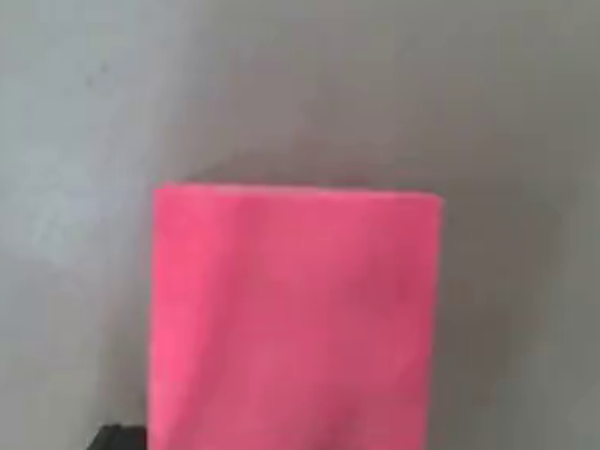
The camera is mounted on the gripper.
Q1. Range to the spot at <295, 322> (mm)?
A1. 131

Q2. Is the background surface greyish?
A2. Yes, it is greyish.

Q3. how far apart the surface at <472, 143> and the surface at <304, 125>
(in mm)
A3. 53

Q4. Tell me if the surface at <276, 257> is farther away than the surface at <389, 144>.
A4. No.

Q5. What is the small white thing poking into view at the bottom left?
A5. The small thing at the bottom left is black, not white, and too little of it shows to say what it is.

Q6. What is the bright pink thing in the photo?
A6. It is a plain item with straight edges and a roughly rectangular outline, but exactly what it is isn't clear.

